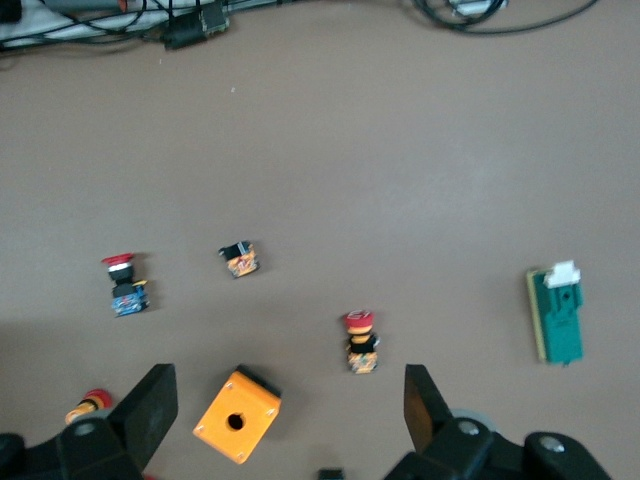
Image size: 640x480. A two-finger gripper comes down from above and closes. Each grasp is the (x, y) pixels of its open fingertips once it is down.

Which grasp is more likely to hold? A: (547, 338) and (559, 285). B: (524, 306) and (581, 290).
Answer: B

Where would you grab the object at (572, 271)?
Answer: [[522, 301], [583, 286]]

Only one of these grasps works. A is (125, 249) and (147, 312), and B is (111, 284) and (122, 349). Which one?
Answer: A

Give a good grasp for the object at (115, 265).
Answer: [[105, 283], [159, 279]]

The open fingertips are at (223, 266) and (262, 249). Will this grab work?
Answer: Yes

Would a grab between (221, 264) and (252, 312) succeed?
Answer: No

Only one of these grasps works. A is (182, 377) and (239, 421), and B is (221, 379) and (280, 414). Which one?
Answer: B

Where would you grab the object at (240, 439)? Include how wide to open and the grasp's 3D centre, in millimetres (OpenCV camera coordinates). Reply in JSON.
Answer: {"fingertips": [[211, 391], [270, 430]], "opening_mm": 90, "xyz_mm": [-104, 212, 490]}

